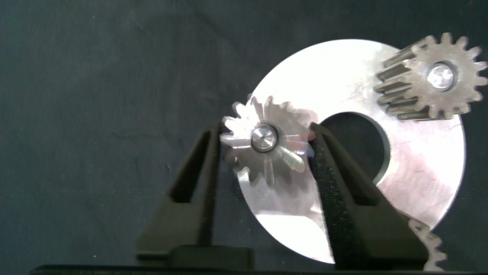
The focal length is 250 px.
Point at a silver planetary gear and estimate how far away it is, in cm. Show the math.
Position in the image: (429, 76)
Endpoints: (417, 42), (445, 118)
Size in pixels = sqrt((445 - 417)**2 + (118 - 42)**2) = 81 px
Actual size ~ 4.1 cm
Depth = focal length * actual size / size in pixels = 250 * 4.1 / 81 = 12.7 cm
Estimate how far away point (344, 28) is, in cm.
15.6
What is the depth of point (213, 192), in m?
0.087
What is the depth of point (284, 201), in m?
0.153
